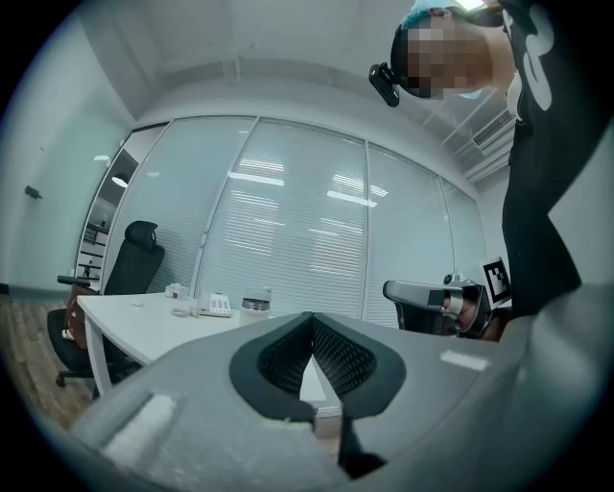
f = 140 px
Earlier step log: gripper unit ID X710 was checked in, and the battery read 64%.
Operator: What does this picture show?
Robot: It is a fisheye view from a gripper in an office, with a white table, a black office chair, glass partitions with blinds, and a person in dark clothing on the right.
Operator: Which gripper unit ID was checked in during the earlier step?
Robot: The gripper unit ID was X710.
Operator: Compare the depth of the point at x=207, y=239 and the point at x=274, y=162. Which is farther?
Robot: The point at x=274, y=162.
Operator: What's the 3D distance the point at x=256, y=307 to the point at x=242, y=116?
Robot: ~172.6 cm.
Operator: What's nearer the camera in this picture, the point at x=186, y=304 or the point at x=256, y=307?
Robot: The point at x=256, y=307.
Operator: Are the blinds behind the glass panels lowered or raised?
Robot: The blinds are lowered.
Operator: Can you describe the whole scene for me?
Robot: A wide, round-edged view looks past a pair of dark, textured gripper fingers into a bright office-like room. A white table with a few small items stands on the left near a black chair, and glass panels with blinds run across the back. On the right, a person in dark clothing, whose face is blurred out, leans into view near another gripper-like device with a black-and-white square marker beside it.
Operator: Where along the depth axis is the point at x=422, y=205, counting from the camera?
Robot: ~122.7 cm.
